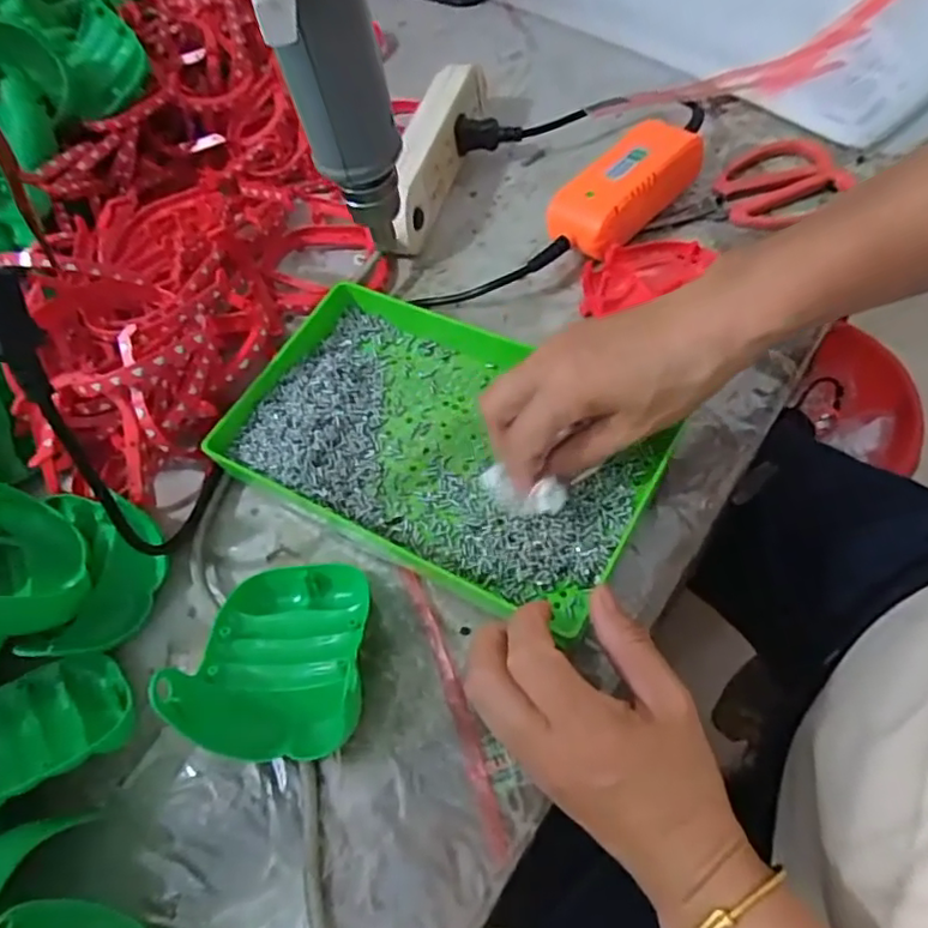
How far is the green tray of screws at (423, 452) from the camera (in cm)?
40.2
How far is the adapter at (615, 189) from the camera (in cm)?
48.7
